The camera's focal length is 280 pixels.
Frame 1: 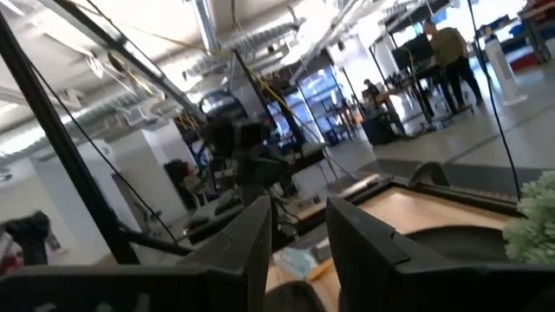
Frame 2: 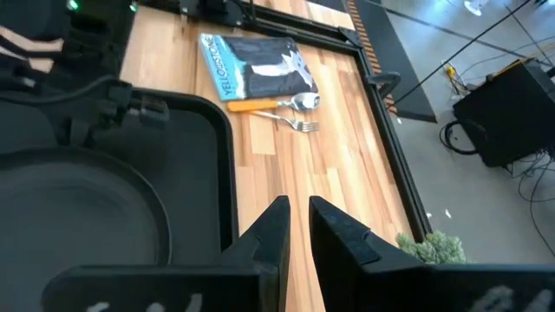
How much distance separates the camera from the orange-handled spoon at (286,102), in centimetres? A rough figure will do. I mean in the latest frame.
55
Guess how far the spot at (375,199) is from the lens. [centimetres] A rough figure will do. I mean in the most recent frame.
52
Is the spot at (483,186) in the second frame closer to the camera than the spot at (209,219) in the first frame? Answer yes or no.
No.
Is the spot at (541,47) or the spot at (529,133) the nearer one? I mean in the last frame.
spot at (529,133)
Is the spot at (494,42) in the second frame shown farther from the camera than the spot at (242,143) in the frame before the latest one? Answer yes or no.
Yes.
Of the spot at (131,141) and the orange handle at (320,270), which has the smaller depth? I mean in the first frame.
orange handle at (320,270)
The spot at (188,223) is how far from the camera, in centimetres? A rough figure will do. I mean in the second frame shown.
38
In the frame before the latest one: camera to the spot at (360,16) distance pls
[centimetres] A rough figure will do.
516
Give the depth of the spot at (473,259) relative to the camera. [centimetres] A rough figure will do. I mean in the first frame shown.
40
